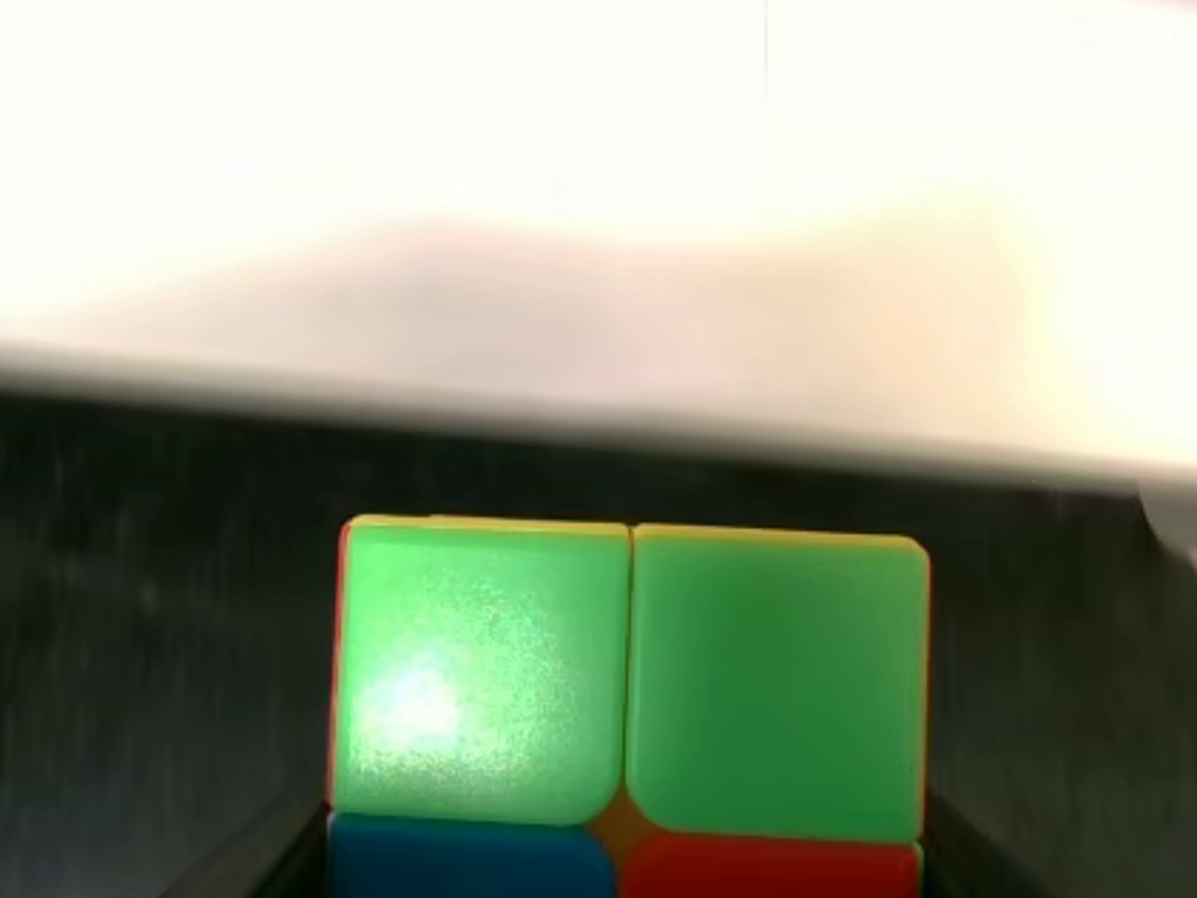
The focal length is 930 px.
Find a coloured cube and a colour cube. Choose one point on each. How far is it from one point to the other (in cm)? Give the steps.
Coloured cube: at (780, 615), depth ≈ 8.5 cm
Colour cube: at (629, 743), depth ≈ 8.5 cm
Gap in the image plane ≈ 1.8 cm
Depth gap = 8.5 − 8.5 = 0.0 cm
Distance = √(gap in the image plane² + depth gap²) = √(1.8² + 0.0²) = 1.8 cm
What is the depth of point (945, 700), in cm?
28.2
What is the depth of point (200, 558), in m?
0.249
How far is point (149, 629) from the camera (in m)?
0.241
